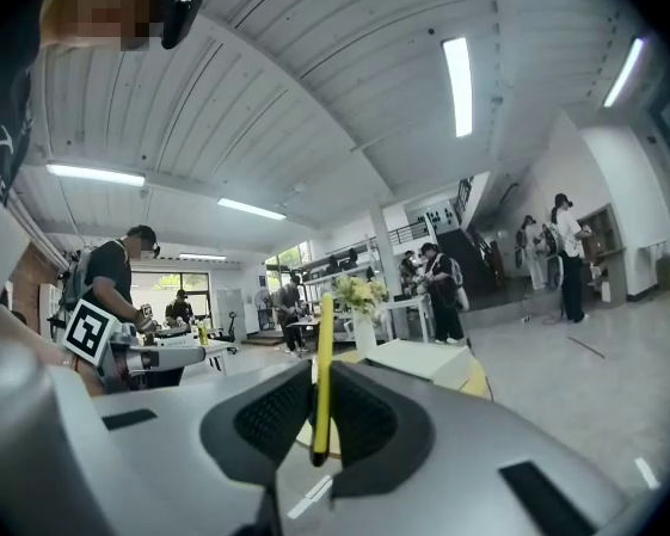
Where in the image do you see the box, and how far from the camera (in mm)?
[420,358], 401 mm

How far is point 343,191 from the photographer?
3.432 metres

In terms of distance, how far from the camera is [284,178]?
270.4cm

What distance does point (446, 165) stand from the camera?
115.24 inches

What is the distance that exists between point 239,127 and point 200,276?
18.364ft

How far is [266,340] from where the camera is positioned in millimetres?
4786

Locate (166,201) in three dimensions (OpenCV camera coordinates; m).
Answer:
(-2.832, -1.164, 2.248)

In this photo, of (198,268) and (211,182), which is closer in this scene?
(211,182)

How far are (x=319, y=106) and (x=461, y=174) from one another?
290.6cm

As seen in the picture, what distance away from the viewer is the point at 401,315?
10.993 ft

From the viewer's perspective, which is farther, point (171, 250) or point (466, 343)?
point (171, 250)

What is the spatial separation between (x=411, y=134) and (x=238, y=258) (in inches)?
227.87

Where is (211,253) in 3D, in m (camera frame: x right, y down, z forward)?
(-3.795, -0.465, 4.870)

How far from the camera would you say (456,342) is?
7.509 ft

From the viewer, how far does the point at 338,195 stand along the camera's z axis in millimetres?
3516

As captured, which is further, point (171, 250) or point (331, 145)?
point (171, 250)

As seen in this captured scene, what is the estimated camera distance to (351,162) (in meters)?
2.646

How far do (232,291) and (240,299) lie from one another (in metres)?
0.394

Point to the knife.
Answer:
[324,367]
